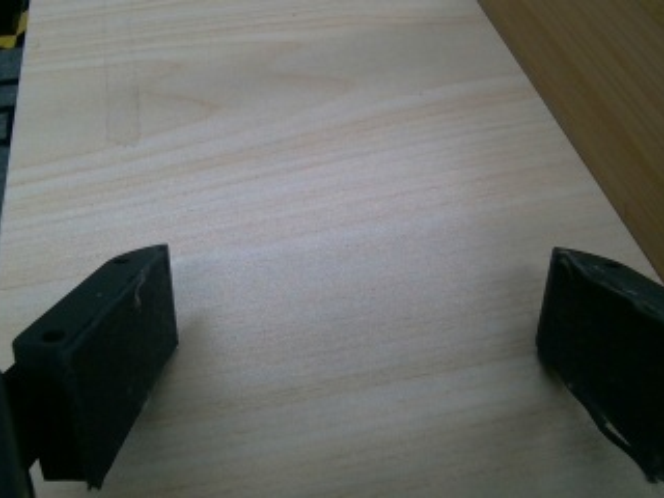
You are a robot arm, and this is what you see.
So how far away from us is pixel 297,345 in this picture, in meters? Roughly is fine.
The depth is 0.10 meters.

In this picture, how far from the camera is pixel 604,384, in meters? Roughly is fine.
It's 0.08 meters away.

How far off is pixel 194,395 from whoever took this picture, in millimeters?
Maybe 94 millimeters.

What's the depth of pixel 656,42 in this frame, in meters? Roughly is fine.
Roughly 0.10 meters.

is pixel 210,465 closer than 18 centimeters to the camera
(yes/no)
Yes.

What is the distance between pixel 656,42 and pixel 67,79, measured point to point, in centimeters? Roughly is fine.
It's about 16 centimeters.

